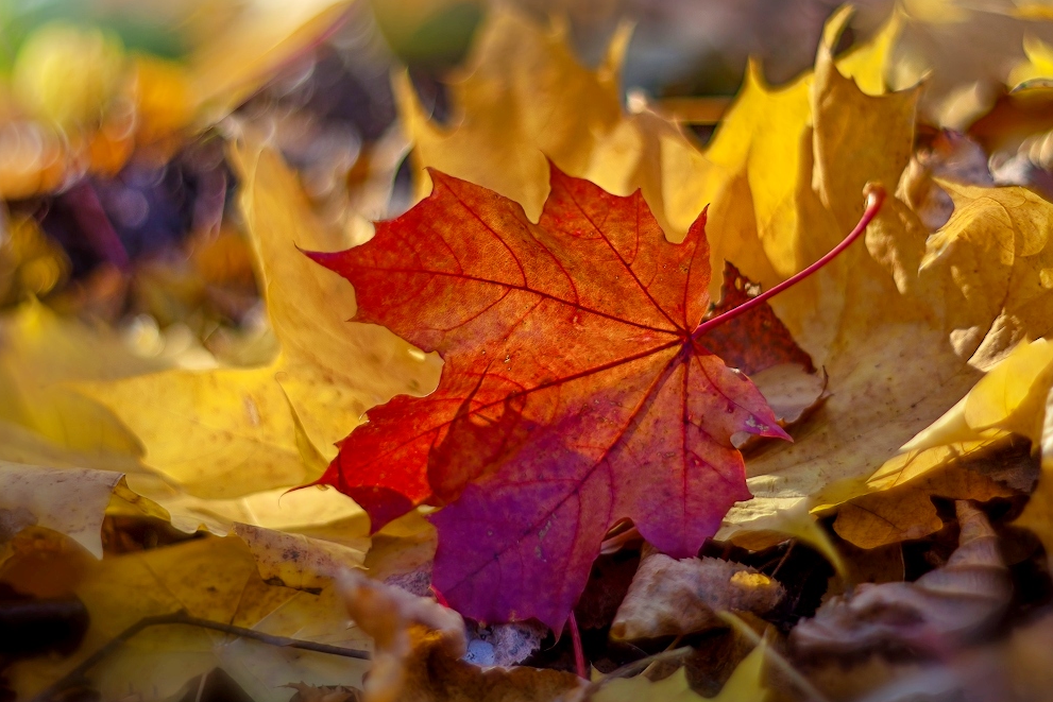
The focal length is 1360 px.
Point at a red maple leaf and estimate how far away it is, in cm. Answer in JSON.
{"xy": [545, 389], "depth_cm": 25.9}
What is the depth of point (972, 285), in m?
0.269
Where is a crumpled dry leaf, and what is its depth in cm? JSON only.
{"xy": [889, 281], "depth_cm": 28.3}
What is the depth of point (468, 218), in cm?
25.3
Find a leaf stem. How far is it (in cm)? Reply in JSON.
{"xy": [814, 268], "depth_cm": 26.1}
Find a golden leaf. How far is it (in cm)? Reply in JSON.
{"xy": [283, 392], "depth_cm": 29.6}
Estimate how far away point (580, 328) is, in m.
0.261
